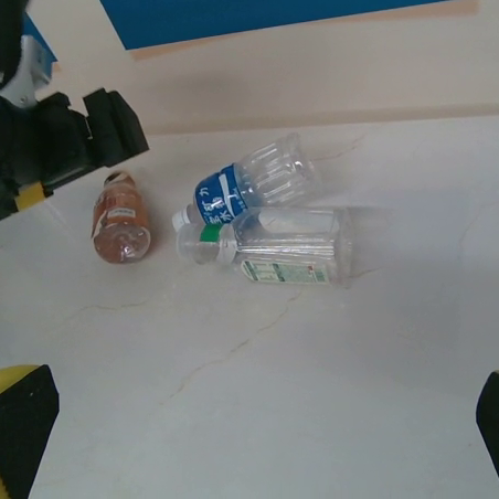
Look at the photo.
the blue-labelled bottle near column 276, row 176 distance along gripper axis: 32.6 centimeters
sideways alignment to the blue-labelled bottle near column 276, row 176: right: 1.1 centimeters
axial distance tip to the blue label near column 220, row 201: 32.2 centimeters
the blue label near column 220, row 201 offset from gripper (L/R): left: 4.4 centimeters
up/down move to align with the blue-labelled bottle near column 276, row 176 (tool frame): down: 6.5 centimeters
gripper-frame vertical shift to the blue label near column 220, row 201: down: 8.9 centimeters
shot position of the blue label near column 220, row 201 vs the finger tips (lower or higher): higher
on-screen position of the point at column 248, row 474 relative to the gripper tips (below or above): below
